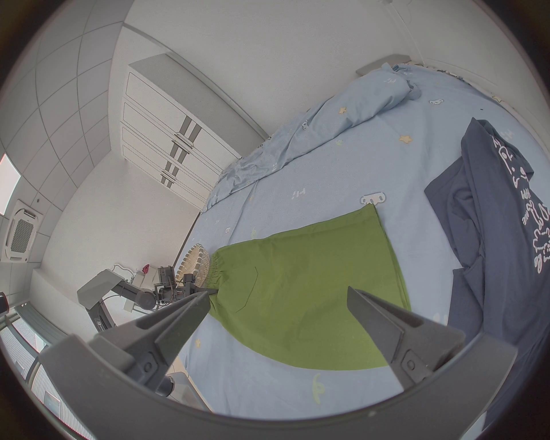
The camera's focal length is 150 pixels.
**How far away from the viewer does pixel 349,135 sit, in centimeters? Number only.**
43.3

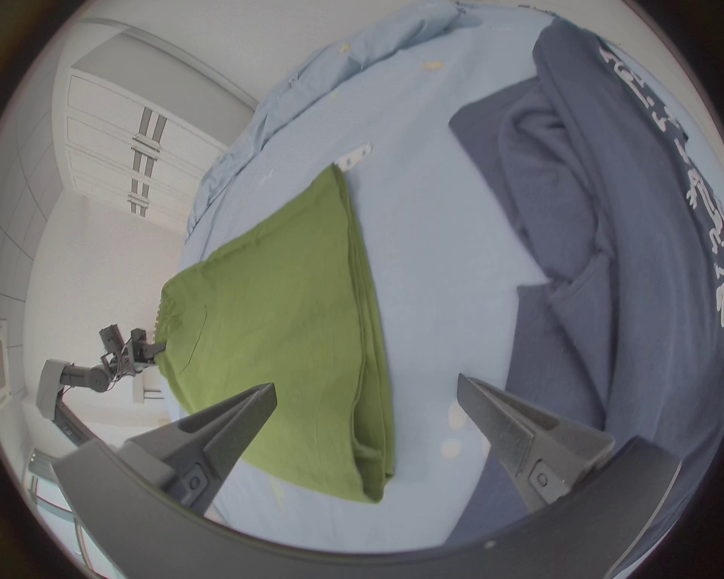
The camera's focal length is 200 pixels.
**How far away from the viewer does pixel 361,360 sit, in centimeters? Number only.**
10.8

